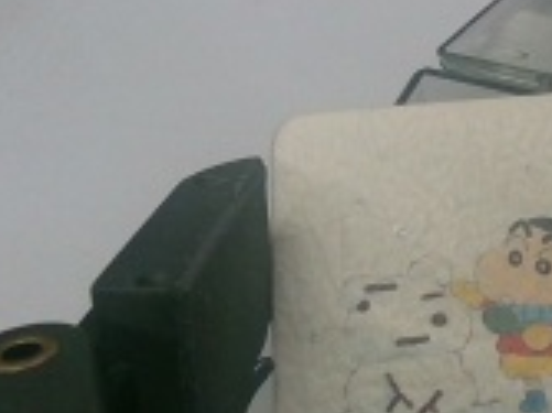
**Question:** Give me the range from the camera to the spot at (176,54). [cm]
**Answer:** 26.8 centimeters

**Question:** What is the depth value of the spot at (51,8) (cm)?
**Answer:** 31.3 centimeters

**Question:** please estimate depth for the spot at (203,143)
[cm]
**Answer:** 23.5 centimeters

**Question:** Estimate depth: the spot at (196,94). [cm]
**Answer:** 25.2 centimeters

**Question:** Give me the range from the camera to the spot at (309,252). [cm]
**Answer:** 9.3 centimeters

